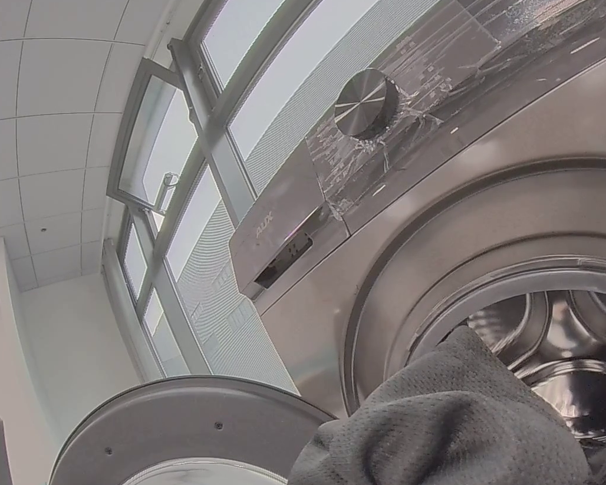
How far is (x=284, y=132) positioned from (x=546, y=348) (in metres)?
1.428

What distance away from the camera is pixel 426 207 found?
0.745 ft

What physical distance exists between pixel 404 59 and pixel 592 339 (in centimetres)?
46.4

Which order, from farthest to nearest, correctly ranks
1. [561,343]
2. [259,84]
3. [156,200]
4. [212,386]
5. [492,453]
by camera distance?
[156,200] > [259,84] > [561,343] > [212,386] > [492,453]

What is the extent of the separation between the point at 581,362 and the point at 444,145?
425 mm

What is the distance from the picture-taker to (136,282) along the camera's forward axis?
360.4 centimetres

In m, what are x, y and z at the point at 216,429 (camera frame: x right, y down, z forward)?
(-0.097, 0.181, 0.277)

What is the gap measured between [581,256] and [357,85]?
0.216 meters

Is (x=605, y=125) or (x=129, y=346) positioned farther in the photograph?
(x=129, y=346)

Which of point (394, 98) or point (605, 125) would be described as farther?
point (394, 98)

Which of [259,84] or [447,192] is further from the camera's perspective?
[259,84]

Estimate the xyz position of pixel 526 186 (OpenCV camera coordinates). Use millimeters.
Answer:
(146, -46, 174)

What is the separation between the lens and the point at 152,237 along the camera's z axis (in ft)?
9.825

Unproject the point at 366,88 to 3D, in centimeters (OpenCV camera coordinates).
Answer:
(4.5, -12.6, 24.0)

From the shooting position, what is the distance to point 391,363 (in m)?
0.278

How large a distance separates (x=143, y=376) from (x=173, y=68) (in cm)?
308.5

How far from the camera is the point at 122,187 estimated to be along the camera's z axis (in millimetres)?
2937

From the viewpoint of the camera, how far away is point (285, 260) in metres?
0.355

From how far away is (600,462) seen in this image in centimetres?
18.8

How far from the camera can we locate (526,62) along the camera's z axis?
0.157 metres

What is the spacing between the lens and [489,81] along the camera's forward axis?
0.578 feet

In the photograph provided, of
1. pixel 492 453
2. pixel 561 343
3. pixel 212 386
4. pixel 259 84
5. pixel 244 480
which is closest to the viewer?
pixel 492 453

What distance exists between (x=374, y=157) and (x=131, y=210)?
330.6cm
